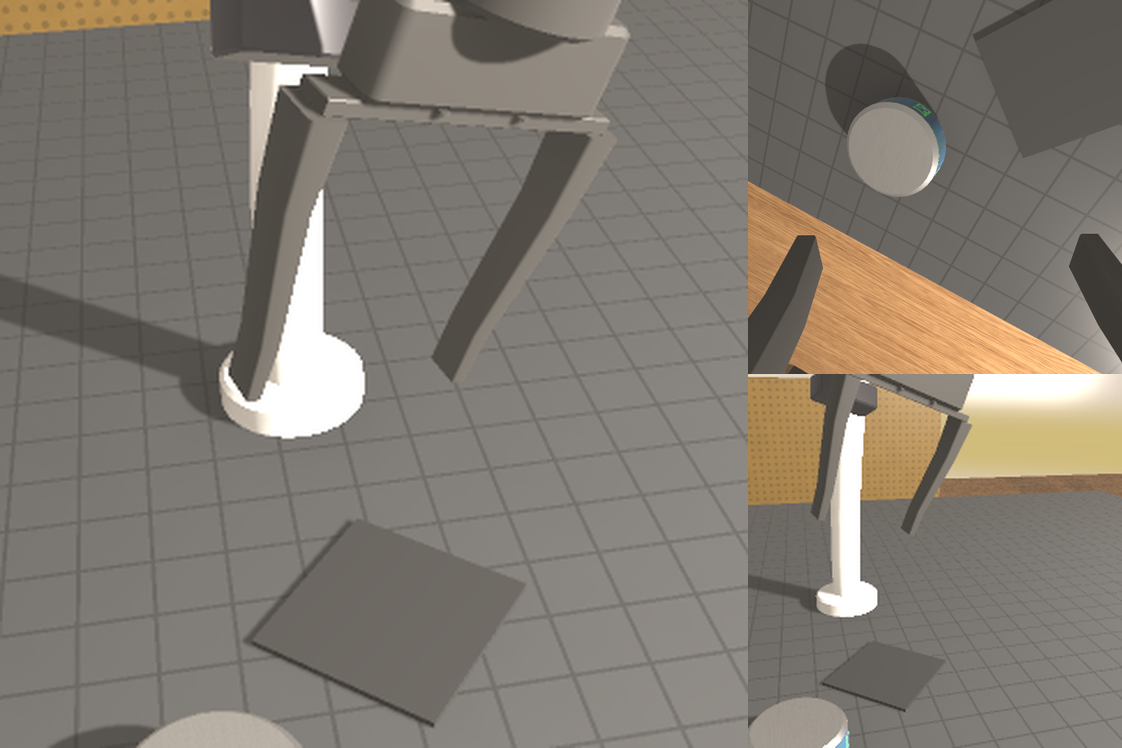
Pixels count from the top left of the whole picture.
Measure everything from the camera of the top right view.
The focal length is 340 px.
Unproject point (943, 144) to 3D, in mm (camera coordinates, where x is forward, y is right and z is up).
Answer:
(296, 8, 37)

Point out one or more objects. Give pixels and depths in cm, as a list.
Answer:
- can [896, 145]: 28.2 cm
- tile [1069, 72]: 25.7 cm

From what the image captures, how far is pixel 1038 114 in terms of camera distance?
10.81 inches

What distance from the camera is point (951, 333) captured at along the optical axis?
4.104ft

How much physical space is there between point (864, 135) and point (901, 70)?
66 millimetres

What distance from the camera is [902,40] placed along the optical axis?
11.11 inches

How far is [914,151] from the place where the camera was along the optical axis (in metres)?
0.280

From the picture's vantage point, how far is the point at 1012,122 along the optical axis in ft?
0.925

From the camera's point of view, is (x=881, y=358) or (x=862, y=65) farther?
(x=881, y=358)

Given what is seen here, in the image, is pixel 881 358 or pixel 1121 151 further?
pixel 881 358

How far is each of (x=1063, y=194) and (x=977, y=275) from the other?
123 mm

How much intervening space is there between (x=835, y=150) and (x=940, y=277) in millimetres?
176

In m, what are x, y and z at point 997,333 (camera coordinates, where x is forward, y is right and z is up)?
(1.195, 0.219, -0.516)

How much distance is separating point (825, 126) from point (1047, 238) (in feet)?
0.788

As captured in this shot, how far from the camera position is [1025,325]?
0.364 metres

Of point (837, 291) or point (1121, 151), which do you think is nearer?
point (1121, 151)

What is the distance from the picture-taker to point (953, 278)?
36.5 cm

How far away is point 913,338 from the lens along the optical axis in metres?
1.315
